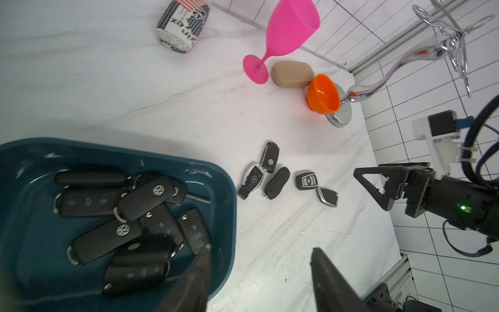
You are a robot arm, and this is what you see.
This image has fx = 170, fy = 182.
side-to-side offset of the dark rounded car key at (80, 202) from fingertips
Give it in m. Roughly is fine. Answer: Just about 0.20 m left.
What is the depth gap between the gripper fingertips and the dark rounded car key at (80, 202), along the approach direction only (m)? Roughly is fine. Answer: 0.09 m or so.
